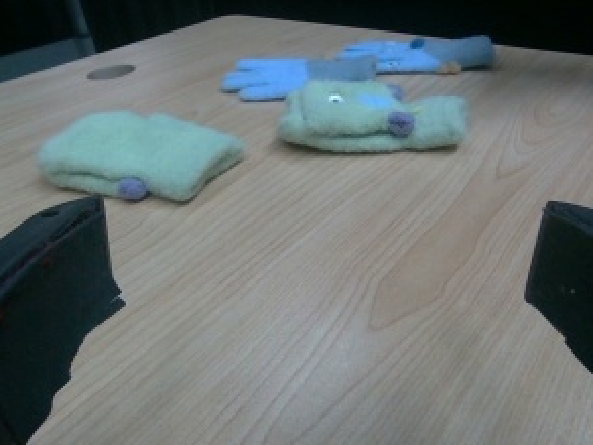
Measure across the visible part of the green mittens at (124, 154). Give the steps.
Actual size: about 11.3 cm
Edge pixels: (44, 146), (232, 165)
Apparent size = sqrt((232 - 44)^2 + (165 - 146)^2) = 189 px
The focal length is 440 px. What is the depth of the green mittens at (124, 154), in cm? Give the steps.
Distance = focal length * actual size / apparent size = 440 * 11.3 / 189 = 26.3 cm
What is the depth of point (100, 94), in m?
0.405
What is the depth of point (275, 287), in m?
0.184
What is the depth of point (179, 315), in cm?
17.4
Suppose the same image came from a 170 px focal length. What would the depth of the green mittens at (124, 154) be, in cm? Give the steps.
Distance = focal length * actual size / apparent size = 170 * 11.3 / 189 = 10.2 cm
